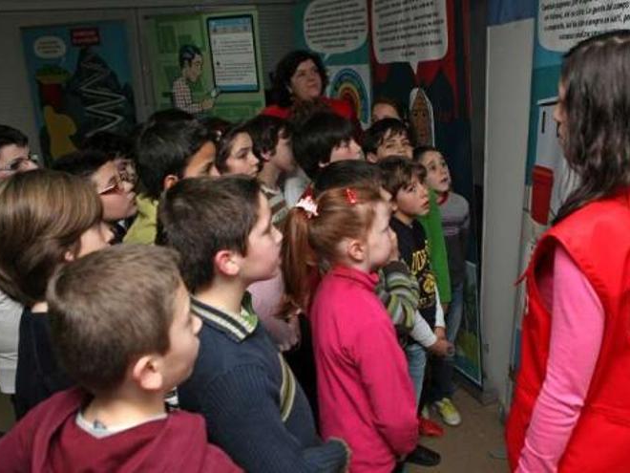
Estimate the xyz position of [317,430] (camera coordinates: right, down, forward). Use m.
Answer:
(0.01, 0.58, 1.85)

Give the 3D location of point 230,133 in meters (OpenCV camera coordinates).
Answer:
(-0.33, -0.41, 2.46)

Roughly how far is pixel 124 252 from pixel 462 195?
2.13 meters

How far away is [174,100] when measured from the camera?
197 inches

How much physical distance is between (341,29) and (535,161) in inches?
85.3

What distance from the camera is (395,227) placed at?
2286 mm

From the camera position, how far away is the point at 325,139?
8.34 ft

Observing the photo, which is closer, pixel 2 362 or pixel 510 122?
pixel 2 362

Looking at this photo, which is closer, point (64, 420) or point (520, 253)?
point (64, 420)

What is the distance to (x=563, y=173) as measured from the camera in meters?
1.96

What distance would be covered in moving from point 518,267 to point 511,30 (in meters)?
0.92

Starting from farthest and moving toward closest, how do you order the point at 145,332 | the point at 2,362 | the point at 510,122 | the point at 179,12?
1. the point at 179,12
2. the point at 510,122
3. the point at 2,362
4. the point at 145,332

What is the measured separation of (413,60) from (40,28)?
136 inches

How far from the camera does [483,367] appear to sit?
2.91 meters

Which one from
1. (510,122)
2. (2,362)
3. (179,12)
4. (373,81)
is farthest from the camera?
(179,12)

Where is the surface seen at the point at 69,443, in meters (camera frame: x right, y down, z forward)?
(-0.36, 0.31, 0.93)

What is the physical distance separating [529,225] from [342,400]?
1155 mm

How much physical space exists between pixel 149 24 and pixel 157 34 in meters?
0.20

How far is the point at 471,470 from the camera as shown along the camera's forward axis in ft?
8.11

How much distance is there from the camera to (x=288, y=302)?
1778 mm

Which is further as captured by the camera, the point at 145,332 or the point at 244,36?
the point at 244,36

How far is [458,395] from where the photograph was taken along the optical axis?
3036 mm

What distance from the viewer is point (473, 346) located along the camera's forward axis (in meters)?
2.93
